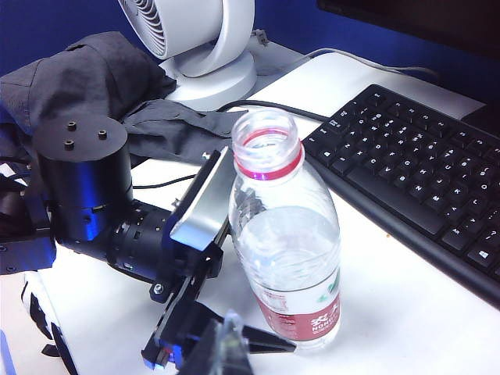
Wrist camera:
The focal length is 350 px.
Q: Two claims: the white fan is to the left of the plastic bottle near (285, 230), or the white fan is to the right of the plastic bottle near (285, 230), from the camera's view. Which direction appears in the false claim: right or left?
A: right
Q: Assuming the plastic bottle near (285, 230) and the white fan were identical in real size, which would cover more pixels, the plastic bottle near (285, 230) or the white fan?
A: the plastic bottle
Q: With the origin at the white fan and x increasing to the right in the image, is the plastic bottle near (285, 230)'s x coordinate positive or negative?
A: positive
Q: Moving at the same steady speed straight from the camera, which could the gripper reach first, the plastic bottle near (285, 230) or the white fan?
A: the plastic bottle
